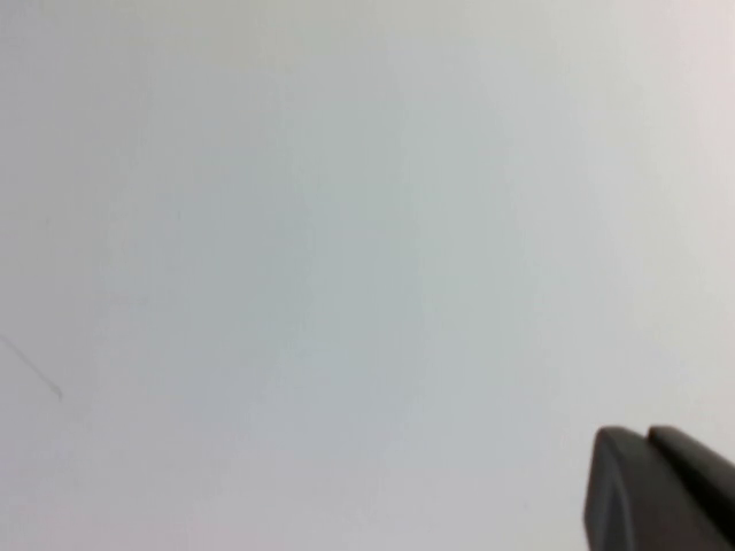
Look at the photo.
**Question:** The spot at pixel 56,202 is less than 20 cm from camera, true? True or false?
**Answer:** false

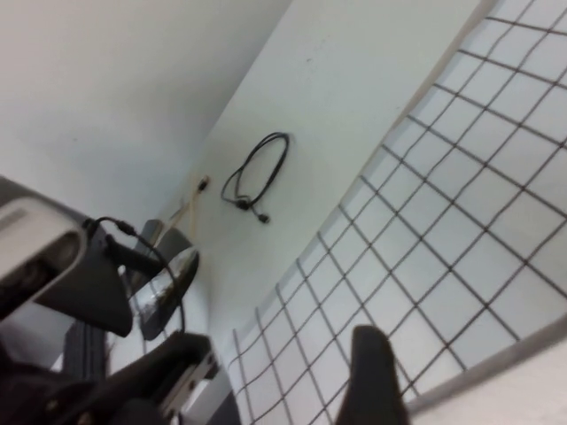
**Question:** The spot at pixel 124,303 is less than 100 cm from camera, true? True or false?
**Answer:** true

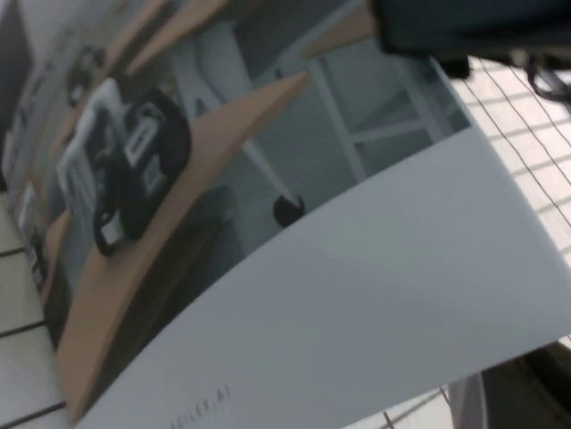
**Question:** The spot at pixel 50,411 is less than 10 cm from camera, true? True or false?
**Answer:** false

